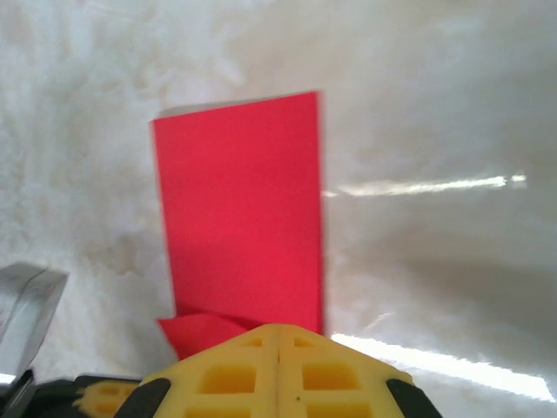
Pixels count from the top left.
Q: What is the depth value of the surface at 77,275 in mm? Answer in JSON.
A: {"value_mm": 272}
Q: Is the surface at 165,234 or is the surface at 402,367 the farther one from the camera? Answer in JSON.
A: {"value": "surface at 165,234"}
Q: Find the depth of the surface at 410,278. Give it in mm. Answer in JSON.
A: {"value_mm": 105}
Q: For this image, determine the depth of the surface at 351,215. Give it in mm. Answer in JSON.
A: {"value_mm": 115}
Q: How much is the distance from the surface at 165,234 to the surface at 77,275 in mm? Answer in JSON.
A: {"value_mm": 139}
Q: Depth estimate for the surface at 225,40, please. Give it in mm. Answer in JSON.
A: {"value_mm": 138}
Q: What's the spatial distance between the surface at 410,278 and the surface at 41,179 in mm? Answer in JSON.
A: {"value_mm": 309}
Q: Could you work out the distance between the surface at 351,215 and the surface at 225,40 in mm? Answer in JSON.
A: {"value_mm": 87}
